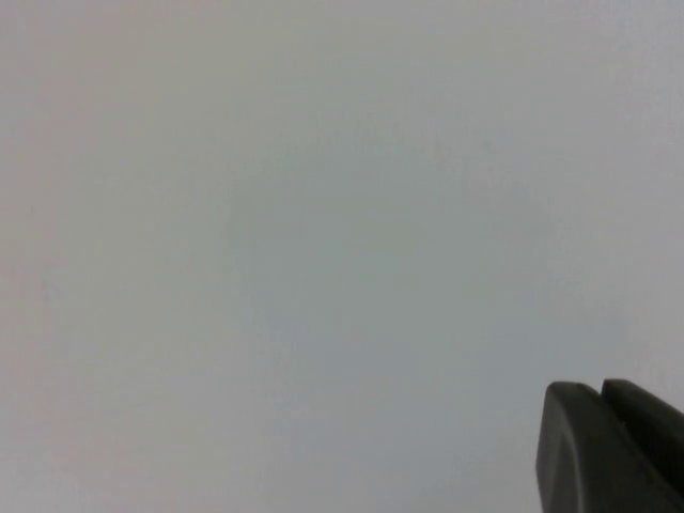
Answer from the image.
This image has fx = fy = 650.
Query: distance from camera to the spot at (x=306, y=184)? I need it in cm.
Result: roughly 33.5 centimetres
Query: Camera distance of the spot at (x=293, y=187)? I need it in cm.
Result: roughly 33.5 centimetres
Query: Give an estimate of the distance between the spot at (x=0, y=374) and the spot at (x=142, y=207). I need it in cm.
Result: roughly 11.2 centimetres
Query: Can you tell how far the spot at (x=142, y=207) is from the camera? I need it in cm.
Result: roughly 33.5 centimetres
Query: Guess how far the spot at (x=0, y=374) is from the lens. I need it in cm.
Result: roughly 33.6 centimetres
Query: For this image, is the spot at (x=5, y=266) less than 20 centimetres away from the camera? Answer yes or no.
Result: no
